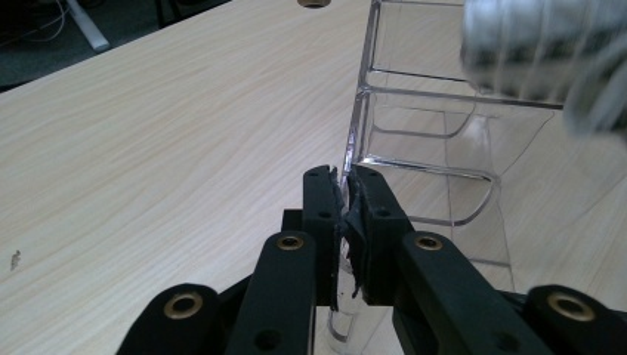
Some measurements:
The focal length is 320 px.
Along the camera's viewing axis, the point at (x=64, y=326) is 211 mm out.
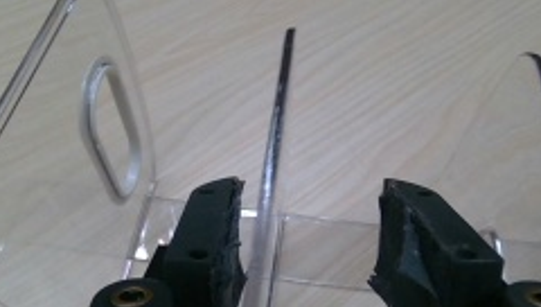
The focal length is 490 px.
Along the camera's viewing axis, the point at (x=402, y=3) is 416 mm out.
